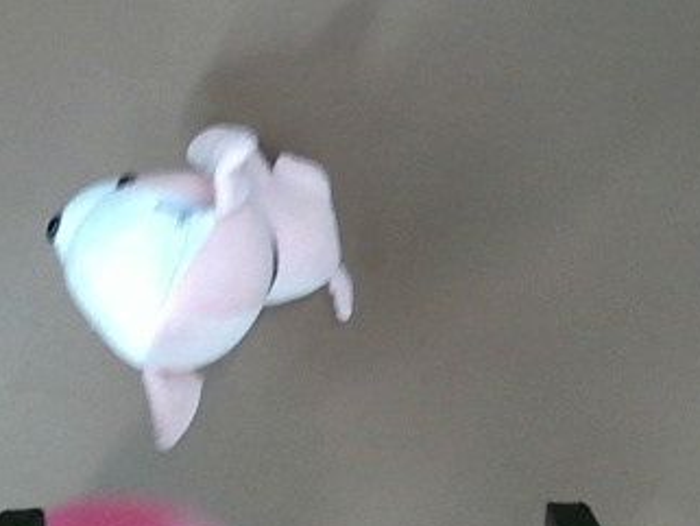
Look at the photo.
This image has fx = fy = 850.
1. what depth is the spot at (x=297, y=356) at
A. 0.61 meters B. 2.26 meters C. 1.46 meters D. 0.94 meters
A. 0.61 meters
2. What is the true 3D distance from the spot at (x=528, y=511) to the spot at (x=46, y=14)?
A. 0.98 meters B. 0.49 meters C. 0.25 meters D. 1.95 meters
B. 0.49 meters
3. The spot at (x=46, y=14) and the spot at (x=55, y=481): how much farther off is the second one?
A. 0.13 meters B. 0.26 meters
A. 0.13 meters
